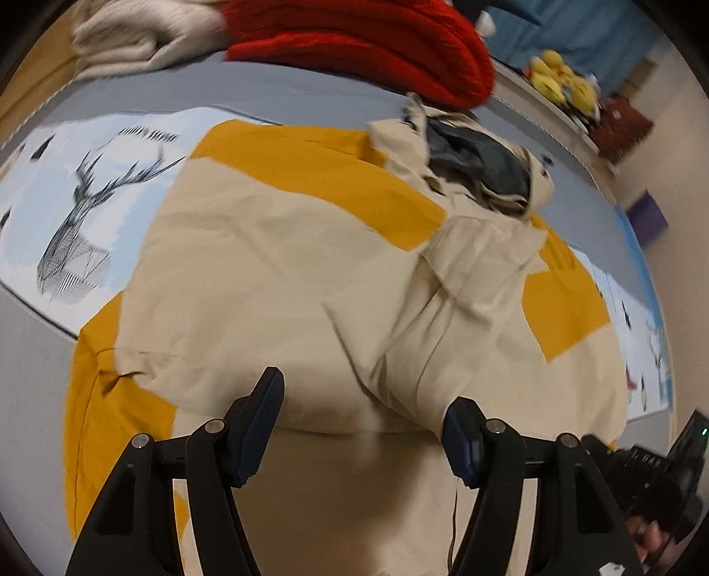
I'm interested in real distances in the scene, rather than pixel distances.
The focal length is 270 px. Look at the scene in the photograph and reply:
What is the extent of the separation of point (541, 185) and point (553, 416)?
26.9 centimetres

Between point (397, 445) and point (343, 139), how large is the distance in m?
0.32

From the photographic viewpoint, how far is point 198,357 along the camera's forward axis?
5.58 inches

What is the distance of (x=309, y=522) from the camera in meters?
0.13

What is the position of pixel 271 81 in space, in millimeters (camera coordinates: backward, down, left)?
(-341, -379, 141)

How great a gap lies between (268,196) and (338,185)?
0.06 meters

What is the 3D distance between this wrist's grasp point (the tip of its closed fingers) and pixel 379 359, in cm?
4.9

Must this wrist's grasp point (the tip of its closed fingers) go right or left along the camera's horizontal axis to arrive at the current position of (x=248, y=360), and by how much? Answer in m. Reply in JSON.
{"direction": "left", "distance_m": 0.063}

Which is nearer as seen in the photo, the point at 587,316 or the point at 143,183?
the point at 143,183

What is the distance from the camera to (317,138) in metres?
0.27

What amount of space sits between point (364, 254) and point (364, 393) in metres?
0.10

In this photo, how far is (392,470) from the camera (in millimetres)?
153

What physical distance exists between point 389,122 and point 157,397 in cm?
33.4

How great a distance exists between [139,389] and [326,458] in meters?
0.13

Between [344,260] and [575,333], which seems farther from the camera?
[575,333]

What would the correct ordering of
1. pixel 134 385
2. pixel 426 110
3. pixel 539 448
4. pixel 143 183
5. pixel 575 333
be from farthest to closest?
pixel 426 110
pixel 575 333
pixel 143 183
pixel 134 385
pixel 539 448

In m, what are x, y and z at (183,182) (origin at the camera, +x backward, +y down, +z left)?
(-0.177, -0.097, 0.139)

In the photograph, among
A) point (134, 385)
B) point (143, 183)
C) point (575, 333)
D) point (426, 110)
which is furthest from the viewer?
point (426, 110)

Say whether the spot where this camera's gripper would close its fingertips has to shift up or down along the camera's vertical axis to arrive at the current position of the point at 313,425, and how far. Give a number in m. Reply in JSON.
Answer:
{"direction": "down", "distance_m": 0.042}

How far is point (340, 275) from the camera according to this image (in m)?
0.20

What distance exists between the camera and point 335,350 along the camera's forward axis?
6.90 inches

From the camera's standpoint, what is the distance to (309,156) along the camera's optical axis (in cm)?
21.7

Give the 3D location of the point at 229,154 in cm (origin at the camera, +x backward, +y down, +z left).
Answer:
(-19.7, -12.9, 10.8)

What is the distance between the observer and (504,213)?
0.29 meters

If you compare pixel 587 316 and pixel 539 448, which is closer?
pixel 539 448

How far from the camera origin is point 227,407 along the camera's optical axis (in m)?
0.14

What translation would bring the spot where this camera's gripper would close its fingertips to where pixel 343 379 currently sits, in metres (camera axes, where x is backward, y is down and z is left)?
(-0.039, 0.015, 0.006)
